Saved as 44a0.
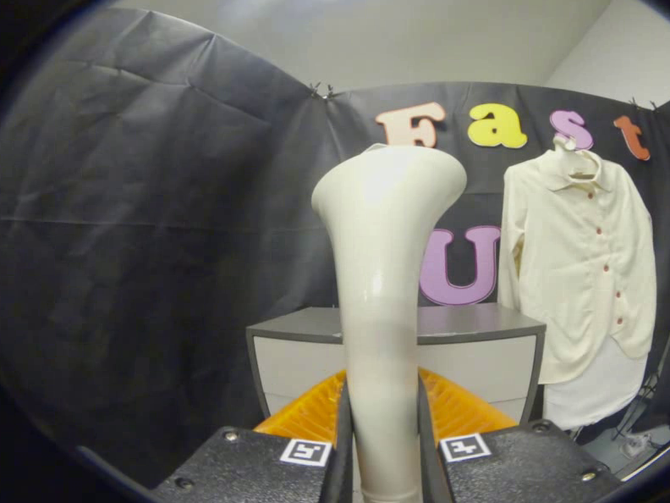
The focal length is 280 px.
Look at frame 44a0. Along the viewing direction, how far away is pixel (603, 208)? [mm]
roughly 416 millimetres
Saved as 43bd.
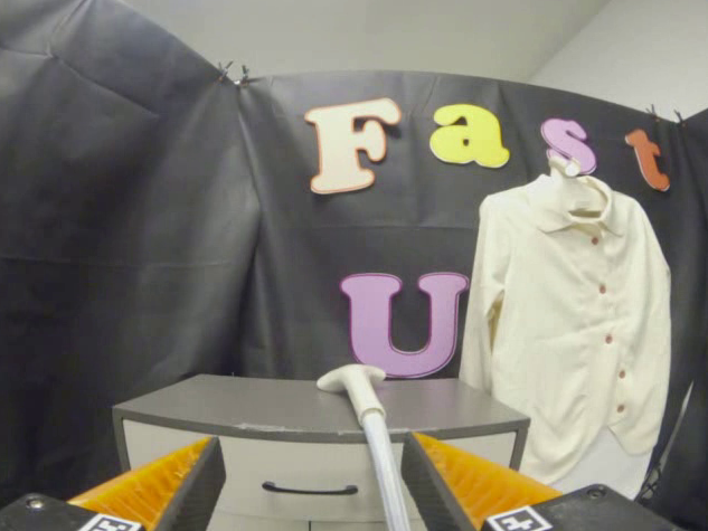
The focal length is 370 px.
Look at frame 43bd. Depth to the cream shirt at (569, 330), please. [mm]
roughly 526 millimetres
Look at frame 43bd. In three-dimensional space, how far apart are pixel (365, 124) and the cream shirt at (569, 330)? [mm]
roughly 787 millimetres
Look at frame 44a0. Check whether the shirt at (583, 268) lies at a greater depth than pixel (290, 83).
no
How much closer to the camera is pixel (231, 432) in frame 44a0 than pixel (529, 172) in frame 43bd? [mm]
869 millimetres
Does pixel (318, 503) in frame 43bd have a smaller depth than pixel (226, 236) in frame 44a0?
yes
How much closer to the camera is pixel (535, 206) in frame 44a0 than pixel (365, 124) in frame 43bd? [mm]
478 millimetres
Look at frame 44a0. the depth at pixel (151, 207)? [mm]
roughly 473 millimetres
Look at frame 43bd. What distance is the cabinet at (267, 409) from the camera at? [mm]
roughly 461 millimetres
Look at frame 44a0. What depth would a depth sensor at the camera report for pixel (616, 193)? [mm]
roughly 406 millimetres
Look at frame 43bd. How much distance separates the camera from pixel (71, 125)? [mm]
roughly 435 millimetres
